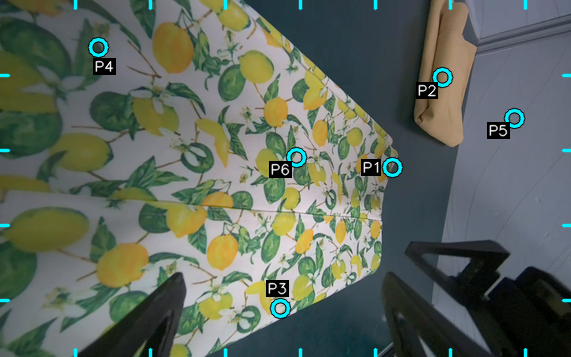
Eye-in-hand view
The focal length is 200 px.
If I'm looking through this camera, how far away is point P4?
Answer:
~10.3 centimetres
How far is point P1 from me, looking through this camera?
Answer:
~30.6 centimetres
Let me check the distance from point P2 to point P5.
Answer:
~36.7 centimetres
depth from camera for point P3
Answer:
~19.3 centimetres
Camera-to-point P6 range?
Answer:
~18.9 centimetres
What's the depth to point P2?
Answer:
~32.1 centimetres
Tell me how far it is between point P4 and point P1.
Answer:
~33.6 centimetres
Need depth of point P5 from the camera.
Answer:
~49.7 centimetres
